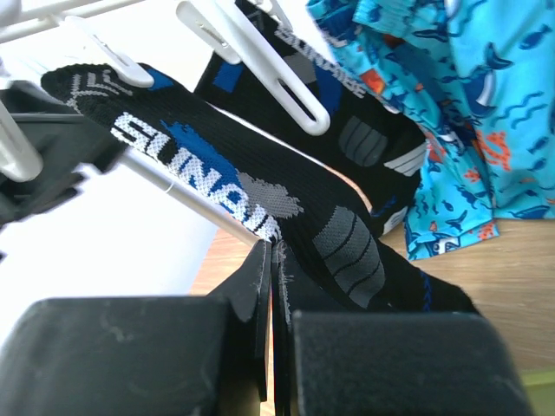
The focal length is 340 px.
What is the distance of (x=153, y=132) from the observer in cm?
14.0

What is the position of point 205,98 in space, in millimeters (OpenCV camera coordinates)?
(-59, -87, 269)

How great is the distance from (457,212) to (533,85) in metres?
0.200

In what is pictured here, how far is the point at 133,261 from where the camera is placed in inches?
35.26

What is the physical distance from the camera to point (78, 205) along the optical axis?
0.836 metres

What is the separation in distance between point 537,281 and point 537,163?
0.120 m

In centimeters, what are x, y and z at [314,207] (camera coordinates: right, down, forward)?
(1.6, 0.0, 15.0)

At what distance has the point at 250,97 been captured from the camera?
279 mm

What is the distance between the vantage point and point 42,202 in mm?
215

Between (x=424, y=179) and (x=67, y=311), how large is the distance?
18.27 inches

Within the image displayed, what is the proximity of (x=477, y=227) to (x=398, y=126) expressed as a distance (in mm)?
144

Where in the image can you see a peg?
(113, 54)

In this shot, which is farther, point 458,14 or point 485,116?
point 485,116

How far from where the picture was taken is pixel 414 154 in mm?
369

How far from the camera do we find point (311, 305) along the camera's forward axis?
0.078 metres

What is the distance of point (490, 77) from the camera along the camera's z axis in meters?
0.223

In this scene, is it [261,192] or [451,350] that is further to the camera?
[261,192]

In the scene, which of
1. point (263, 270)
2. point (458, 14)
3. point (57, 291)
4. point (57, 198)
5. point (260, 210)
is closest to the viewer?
point (263, 270)
